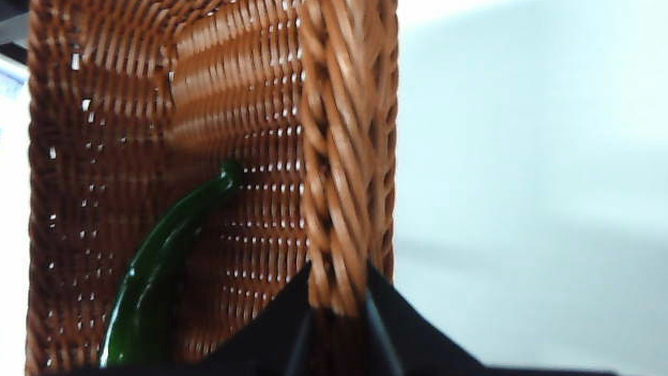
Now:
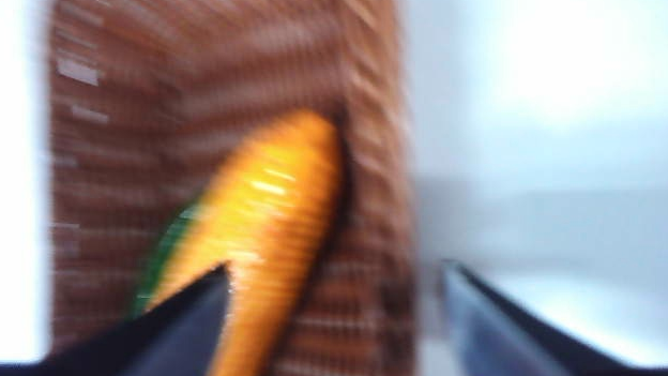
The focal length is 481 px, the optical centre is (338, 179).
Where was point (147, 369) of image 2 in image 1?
on the gripper
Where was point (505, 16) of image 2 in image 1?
[627, 142]
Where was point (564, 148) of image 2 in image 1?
[652, 239]
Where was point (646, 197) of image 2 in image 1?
out of view
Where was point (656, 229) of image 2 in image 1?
out of view
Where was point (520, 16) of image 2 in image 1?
[638, 145]
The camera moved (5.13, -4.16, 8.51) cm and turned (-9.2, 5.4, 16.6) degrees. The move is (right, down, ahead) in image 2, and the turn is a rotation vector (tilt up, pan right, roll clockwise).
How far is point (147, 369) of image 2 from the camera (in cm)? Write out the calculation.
Same point in image 1: it moves with the camera, so can't triangulate
Depth by eye ≈ 6.4 cm
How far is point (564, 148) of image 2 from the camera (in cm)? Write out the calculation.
Same point in image 1: (652, 239)
Lens distortion: small
With the camera's turn undone = (652, 239) rotated by (9.2, -5.4, -16.6) degrees = (586, 80)
Parallax in y = 80 − 148 = -68 px
Pixels from centre = 80 − 179 = -99 px
Depth = (focal length × move down − pixels from centre × move ahead) / parallax = (481 × (-4.16) − (-99) × 8.51) / (-68) = (-2000.96 − (-842.49)) / (-68) = -1158.47 / (-68) = 17.0 cm
